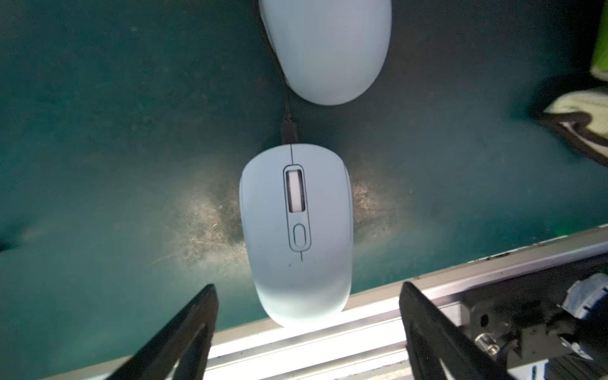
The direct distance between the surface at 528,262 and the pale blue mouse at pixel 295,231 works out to 7 inches.
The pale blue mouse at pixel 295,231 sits 4 inches from the camera.
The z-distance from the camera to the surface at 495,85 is 5 inches.
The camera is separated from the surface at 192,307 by 3 inches.
